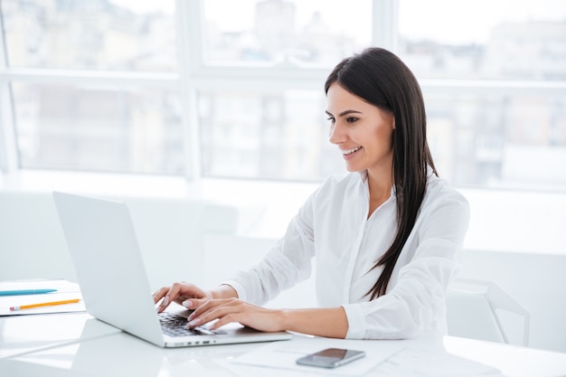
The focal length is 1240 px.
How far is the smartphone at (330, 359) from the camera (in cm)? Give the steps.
Edges: (299, 358), (361, 358)
Physical span parallel to the image plane ≈ 10.5 cm
Apparent span = 361 - 299 = 62 px
Distance = focal length × physical span / apparent span = 1240 × 10.5 / 62 = 210.0 cm
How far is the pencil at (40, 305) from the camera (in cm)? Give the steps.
Edges: (9, 309), (80, 300)
Physical span parallel to the image plane ≈ 14.5 cm
Apparent span = √((80 - 9)² + (309 - 300)²) = 72 px
Distance = focal length × physical span / apparent span = 1240 × 14.5 / 72 = 249.7 cm
